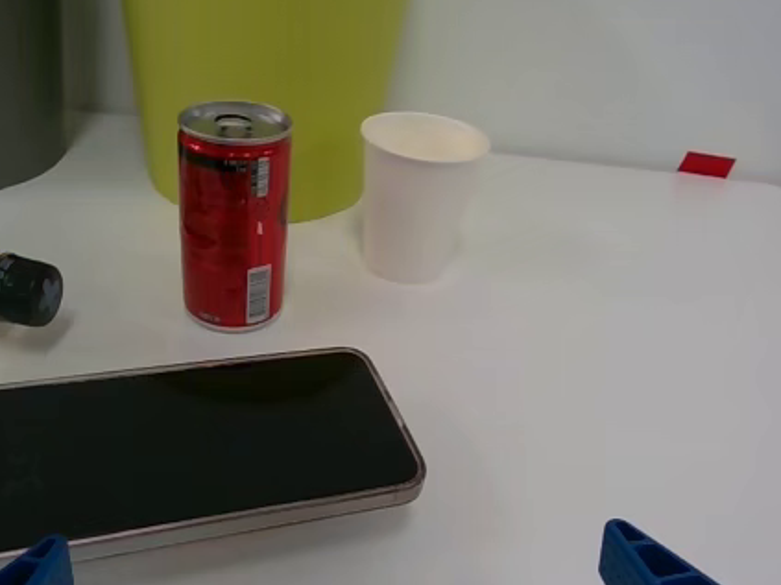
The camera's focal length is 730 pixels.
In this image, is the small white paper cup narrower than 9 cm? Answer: yep
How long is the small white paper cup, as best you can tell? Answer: Best guess, 10.0 cm.
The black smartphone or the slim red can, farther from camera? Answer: The slim red can is more distant.
